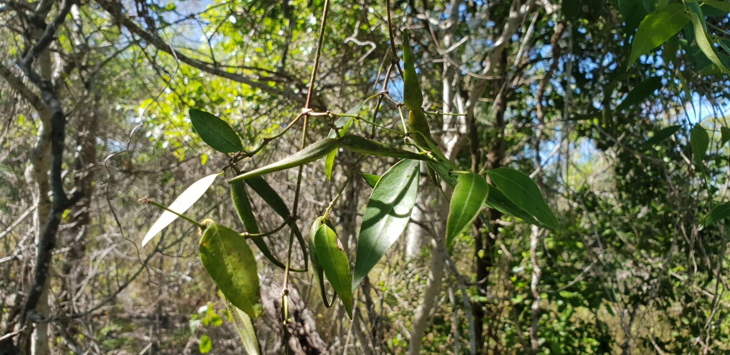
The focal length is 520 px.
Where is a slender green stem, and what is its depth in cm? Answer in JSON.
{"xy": [171, 211], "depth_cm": 26.3}
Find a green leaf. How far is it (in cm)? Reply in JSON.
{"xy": [386, 214], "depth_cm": 28.7}
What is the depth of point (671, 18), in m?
0.36
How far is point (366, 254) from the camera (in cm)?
28.1
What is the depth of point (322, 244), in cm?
29.4
